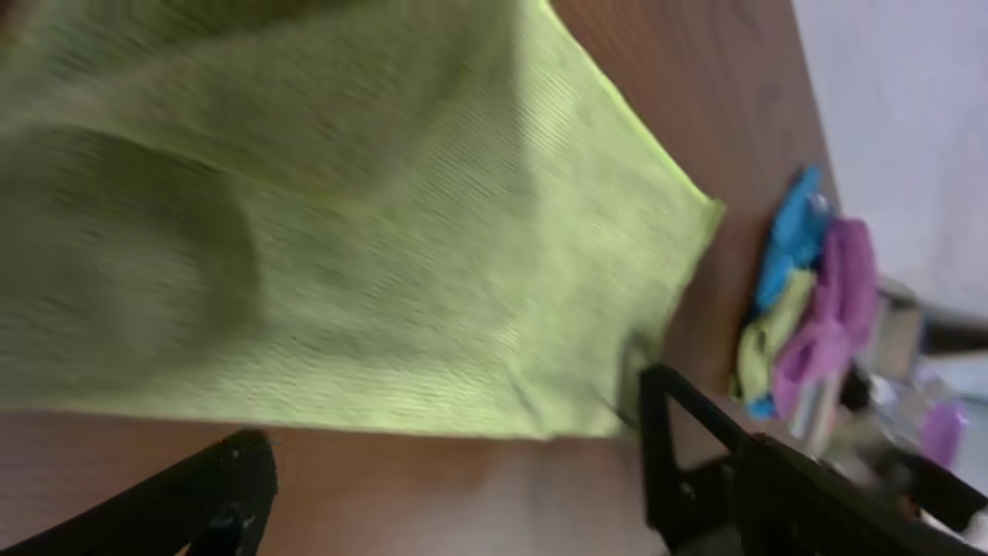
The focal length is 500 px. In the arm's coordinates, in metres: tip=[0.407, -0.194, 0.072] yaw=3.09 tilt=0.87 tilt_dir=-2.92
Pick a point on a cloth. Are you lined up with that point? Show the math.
Cloth: at (355, 232)
Where the gripper would land if lowered vertically: (288, 345)
Error right in the picture ≈ 0.024 m
Error up in the picture ≈ 0.031 m
Picture right, in the arm's axes = (cos(yaw), sin(yaw)) = (cos(3.09), sin(3.09)) = (-0.999, 0.052)
Picture up, in the arm's axes = (-sin(yaw), cos(yaw)) = (-0.052, -0.999)
Move = error right × picture right + error up × picture up = 0.024 × (-0.999, 0.052) + 0.031 × (-0.052, -0.999) = (-0.026, -0.030) m
New position = tip + move = (0.407, -0.194) + (-0.026, -0.030) = (0.381, -0.224) m
Distance to move = √((-0.026)² + (-0.030)²) = 0.040 m
Lined up (within 0.02 m)? 0.040 ≥ 0.02, so no
